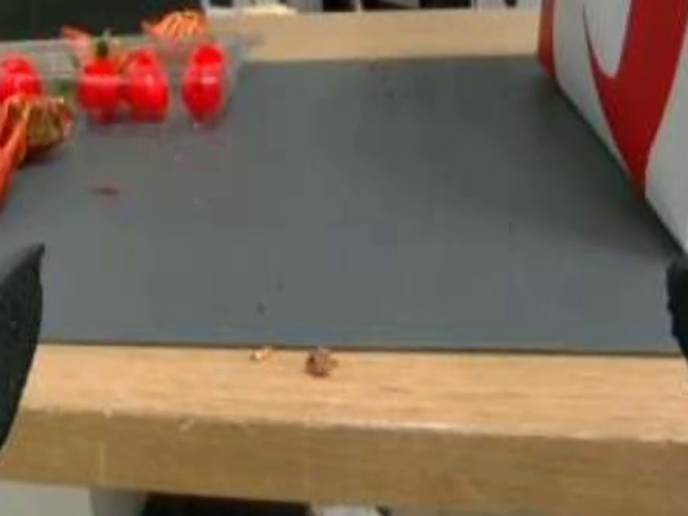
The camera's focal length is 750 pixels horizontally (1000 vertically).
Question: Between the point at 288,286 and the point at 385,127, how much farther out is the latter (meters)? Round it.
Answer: 0.17m

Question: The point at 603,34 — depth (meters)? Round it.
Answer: 0.39m

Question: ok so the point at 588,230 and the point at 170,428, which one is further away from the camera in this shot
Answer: The point at 588,230

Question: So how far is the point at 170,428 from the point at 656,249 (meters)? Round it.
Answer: 0.20m

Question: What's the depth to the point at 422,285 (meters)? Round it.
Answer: 0.29m

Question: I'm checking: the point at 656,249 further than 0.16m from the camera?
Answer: Yes

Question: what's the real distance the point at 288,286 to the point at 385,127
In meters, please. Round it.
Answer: 0.19m

